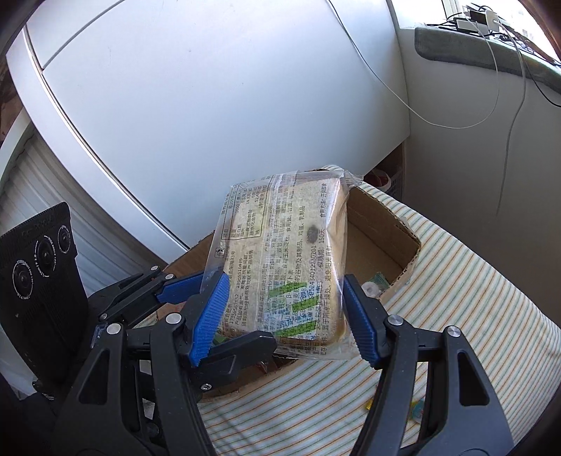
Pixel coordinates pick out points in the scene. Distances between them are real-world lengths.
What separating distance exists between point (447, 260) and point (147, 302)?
0.909 feet

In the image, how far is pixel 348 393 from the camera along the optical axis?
0.143m

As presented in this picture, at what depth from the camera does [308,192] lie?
0.123 m

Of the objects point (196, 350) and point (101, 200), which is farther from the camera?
point (101, 200)

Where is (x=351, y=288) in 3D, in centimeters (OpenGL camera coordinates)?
(3.3, -3.2, -9.5)

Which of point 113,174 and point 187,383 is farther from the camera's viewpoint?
point 113,174

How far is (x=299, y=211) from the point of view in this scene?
11.9 centimetres

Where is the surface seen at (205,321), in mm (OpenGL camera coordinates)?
(-31, -41, -77)

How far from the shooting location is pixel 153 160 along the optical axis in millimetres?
234

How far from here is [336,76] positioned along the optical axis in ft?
1.005

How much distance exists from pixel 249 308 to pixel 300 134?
0.302m

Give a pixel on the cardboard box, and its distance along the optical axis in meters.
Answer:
[382,228], 0.201 meters

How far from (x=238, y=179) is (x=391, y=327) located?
293mm

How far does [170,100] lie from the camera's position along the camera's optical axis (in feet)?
0.680

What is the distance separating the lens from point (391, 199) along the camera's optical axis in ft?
0.843

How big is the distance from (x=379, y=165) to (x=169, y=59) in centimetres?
61.5

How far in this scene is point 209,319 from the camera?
0.081 m

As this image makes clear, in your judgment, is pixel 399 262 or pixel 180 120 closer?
pixel 399 262
